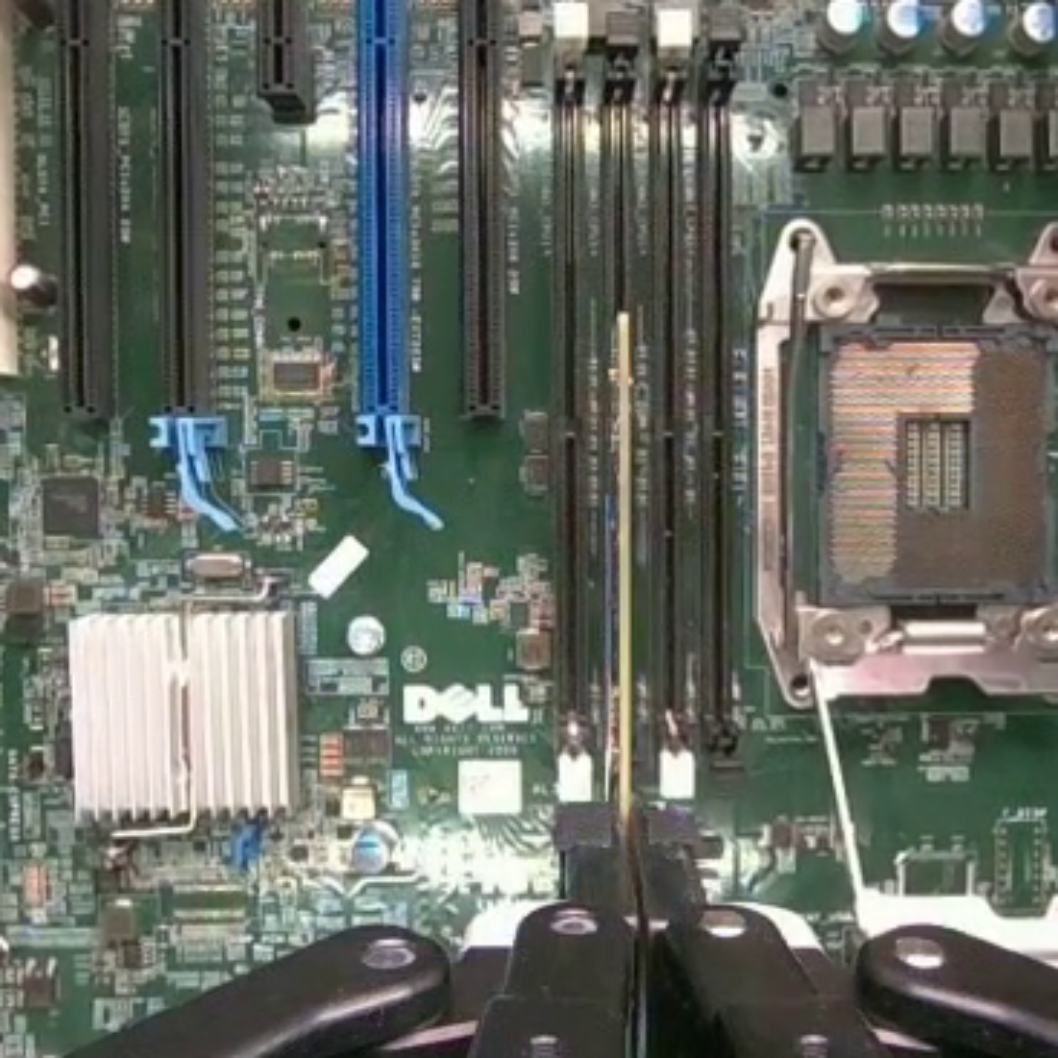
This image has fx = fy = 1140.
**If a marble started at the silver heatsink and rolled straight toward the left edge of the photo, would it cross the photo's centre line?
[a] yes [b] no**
b

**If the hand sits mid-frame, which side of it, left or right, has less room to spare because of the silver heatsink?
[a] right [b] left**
b

